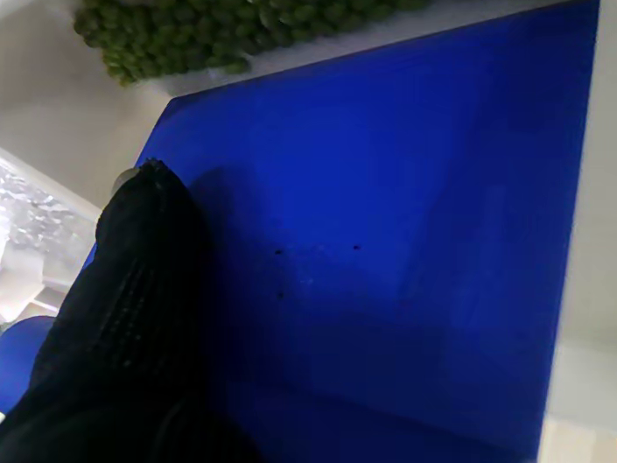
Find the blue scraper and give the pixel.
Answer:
(388, 222)

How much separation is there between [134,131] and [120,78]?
0.059 ft

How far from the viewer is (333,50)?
120 millimetres

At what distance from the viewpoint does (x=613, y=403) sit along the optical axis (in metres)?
0.265

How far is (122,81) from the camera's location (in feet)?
0.492

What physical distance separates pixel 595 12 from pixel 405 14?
0.112 feet

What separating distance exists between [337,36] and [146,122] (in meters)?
0.077

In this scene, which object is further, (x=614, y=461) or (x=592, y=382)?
(x=614, y=461)

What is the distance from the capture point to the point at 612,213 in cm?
16.0

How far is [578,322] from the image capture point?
24.9cm

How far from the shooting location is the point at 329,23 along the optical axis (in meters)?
0.115

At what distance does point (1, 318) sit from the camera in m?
1.048

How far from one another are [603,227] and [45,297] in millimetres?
1133

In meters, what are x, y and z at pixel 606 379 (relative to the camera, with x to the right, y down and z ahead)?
(0.154, 0.078, 0.268)

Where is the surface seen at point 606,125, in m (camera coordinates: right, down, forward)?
(0.071, -0.025, 0.127)

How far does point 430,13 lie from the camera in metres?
0.107
